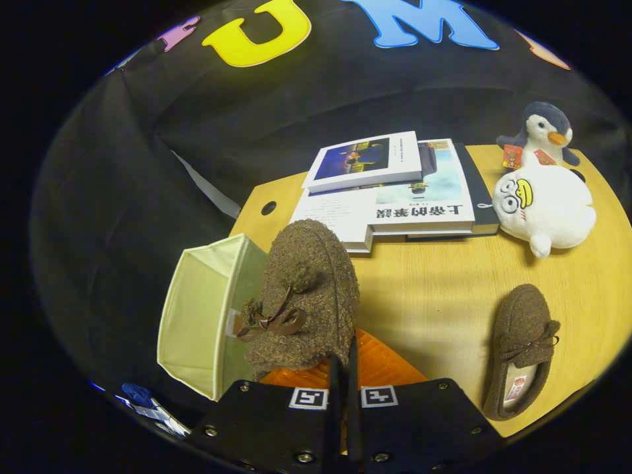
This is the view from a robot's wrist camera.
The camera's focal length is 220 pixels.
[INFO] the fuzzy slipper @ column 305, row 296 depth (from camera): 128 mm
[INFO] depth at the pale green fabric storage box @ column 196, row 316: 360 mm
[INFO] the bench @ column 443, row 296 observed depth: 266 mm
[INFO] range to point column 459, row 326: 226 mm
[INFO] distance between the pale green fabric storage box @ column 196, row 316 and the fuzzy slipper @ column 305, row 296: 359 mm
